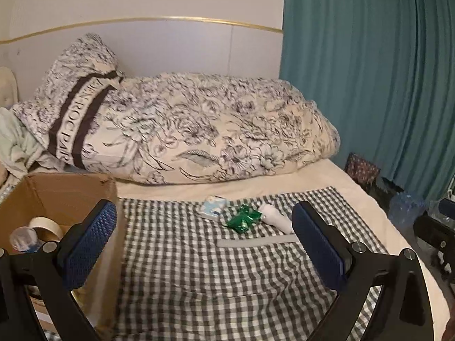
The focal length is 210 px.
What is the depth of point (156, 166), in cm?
57.7
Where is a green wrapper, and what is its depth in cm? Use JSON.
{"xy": [243, 218], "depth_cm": 46.5}
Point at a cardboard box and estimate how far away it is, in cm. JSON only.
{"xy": [49, 195], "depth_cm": 37.1}
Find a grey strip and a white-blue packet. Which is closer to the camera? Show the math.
Grey strip: at (255, 240), depth ~ 42.9 cm
White-blue packet: at (213, 207), depth ~ 51.4 cm
Comparison: 42.9 < 51.4
Answer: grey strip
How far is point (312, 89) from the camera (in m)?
1.370
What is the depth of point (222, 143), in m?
0.640
